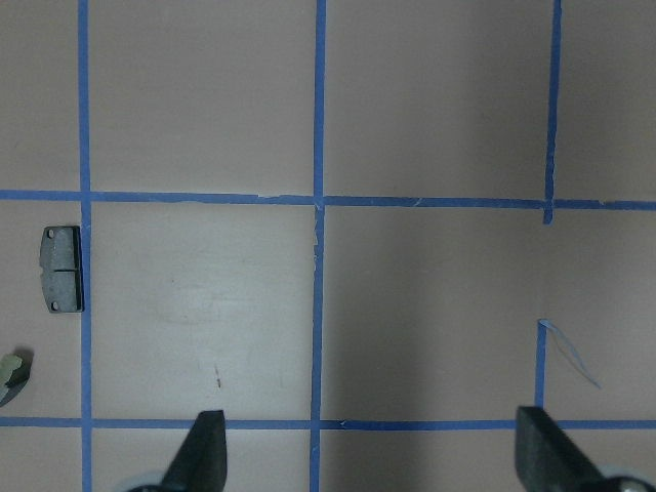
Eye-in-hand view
**Has point (444, 140) got more than 60 centimeters of space between it and the camera?**
nope

**Measure the straight-line distance from point (566, 84) to point (185, 363). In centimetres, please. Reply in plain English.**
In the real scene, point (566, 84) and point (185, 363) are separated by 49.5 centimeters, point to point.

**What depth would a depth sensor at the camera report for point (538, 91)? In centimetres, please. Reply in plain English.**
Measured from the camera, point (538, 91) is 49.4 centimeters away.

**I'd like the distance from the camera to point (129, 45). In centimetres, please. Reply in plain English.**
From where the picture was taken, point (129, 45) is about 47.9 centimeters away.

**I'm checking: point (273, 264) further than 40 centimeters from the camera?**
yep

**Guess how far point (566, 84) is from the lens. In centimetres, please. Reply in plain English.**
Point (566, 84) appears at a camera distance of 49.4 centimeters.

